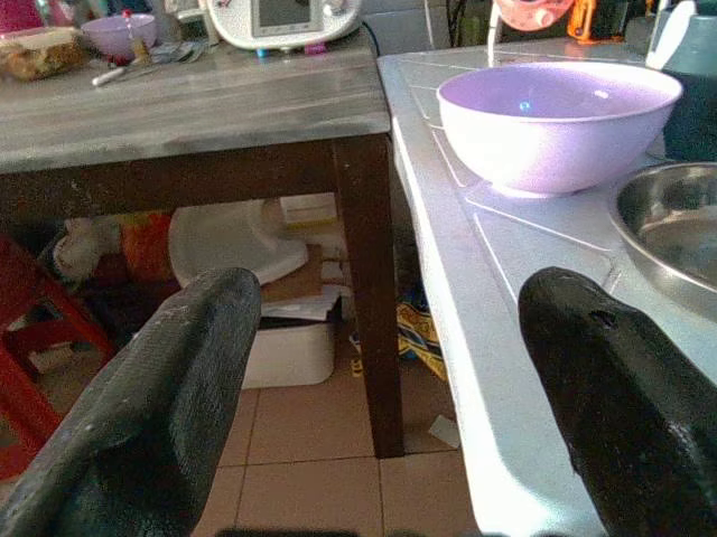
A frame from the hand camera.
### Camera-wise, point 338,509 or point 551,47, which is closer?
Point 551,47

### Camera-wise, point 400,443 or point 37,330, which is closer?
Point 400,443

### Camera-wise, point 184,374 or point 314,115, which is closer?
Point 184,374

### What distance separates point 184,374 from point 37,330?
~1191 millimeters

